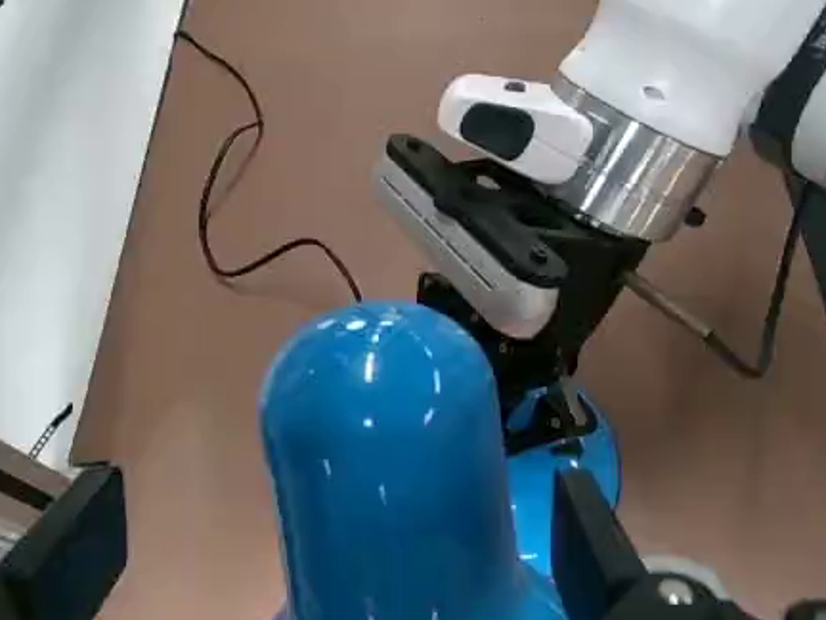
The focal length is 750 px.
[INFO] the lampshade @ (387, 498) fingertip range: 1.1 cm.
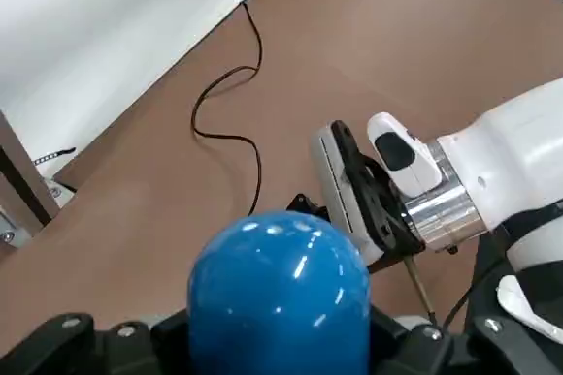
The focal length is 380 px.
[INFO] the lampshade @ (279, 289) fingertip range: 5.4 cm.
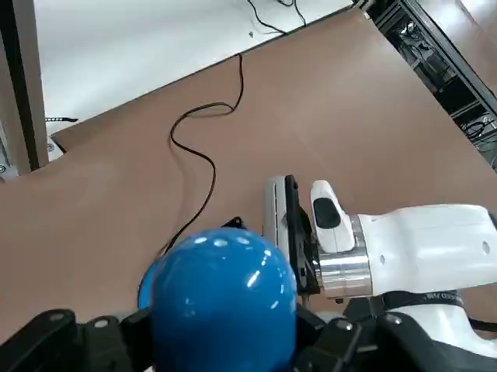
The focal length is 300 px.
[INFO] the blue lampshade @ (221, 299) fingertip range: 5.3 cm.
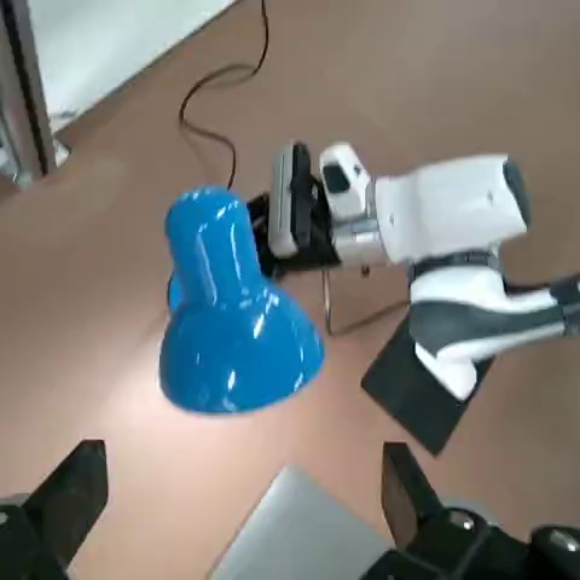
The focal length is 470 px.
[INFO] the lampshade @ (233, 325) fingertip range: 11.8 cm.
